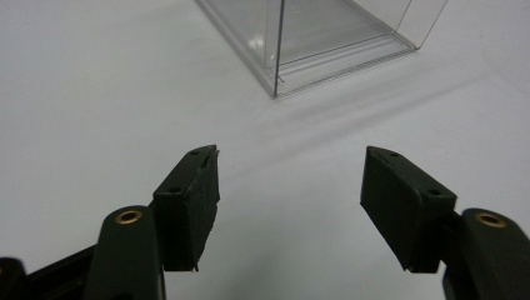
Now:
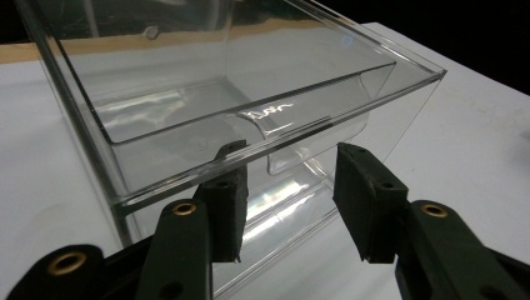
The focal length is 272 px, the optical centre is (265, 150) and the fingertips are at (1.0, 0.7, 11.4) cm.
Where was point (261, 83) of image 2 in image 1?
out of view
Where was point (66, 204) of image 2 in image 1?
[206, 38]
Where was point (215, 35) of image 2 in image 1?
out of view
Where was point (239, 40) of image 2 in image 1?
out of view
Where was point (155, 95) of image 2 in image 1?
out of view
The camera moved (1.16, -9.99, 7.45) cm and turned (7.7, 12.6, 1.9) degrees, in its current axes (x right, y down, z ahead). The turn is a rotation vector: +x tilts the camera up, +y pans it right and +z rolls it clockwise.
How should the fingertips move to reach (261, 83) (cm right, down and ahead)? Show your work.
In image 1: out of view, so can't triangulate
Depth by eye ~ 25.4 cm
Right of the camera = (x - centre x) * depth / focal length = (261 - 265) * 25.4 / 272 = -0.4 cm
Down from the camera = (y - centre y) * depth / focal length = (83 - 150) * 25.4 / 272 = -6.3 cm
Offset = (right, down, depth) - fingertips = (-0.4, -6.3, 25.4) - (1.0, 0.7, 11.4) = (-1.4, -7.0, 14.0) cm
Would closing now pinch that exact spot? no
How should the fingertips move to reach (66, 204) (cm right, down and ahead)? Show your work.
In image 1: (206, 38)
Lens distortion: small
Without the rotation = (206, 38) rotated by (-7.7, -12.6, -1.9) degrees = (140, 75)
Parallax in y = 75 - 204 = -129 px
Pixels from centre = 75 - 150 = -75 px
Depth = (focal length * move down - pixels from centre * move ahead) / parallax = (272 * (-9.99) - (-75) * 7.45) / (-129) = (-2717.28 - (-558.75)) / (-129) = -2158.53 / (-129) = 16.7 cm
Right of the camera = (x - centre x) * depth / focal length = (66 - 265) * 16.7 / 272 = -12.2 cm
Down from the camera = (y - centre y) * depth / focal length = (204 - 150) * 16.7 / 272 = 3.3 cm
Offset = (right, down, depth) - fingertips = (-12.2, 3.3, 16.7) - (1.0, 0.7, 11.4) = (-13.2, 2.6, 5.3) cm
Would closing now pinch that exact spot? no
